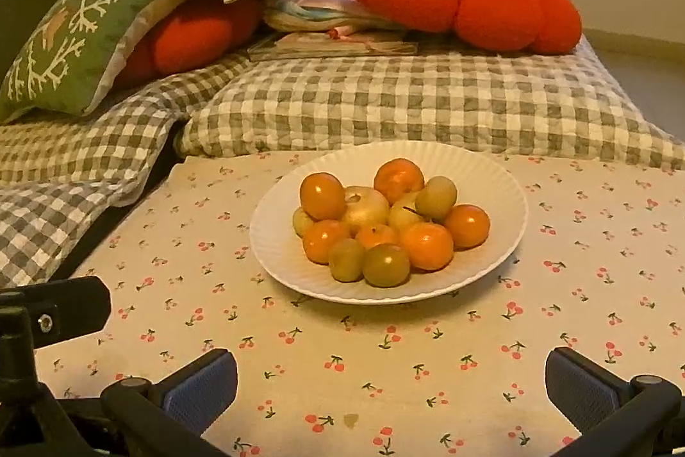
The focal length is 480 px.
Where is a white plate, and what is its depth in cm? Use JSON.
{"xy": [496, 190], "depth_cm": 37.8}
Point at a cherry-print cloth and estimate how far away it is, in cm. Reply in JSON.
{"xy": [651, 292], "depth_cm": 32.8}
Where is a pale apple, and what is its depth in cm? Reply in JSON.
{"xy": [363, 204], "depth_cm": 36.4}
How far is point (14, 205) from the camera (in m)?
0.392
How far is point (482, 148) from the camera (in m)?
0.497
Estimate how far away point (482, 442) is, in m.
0.246
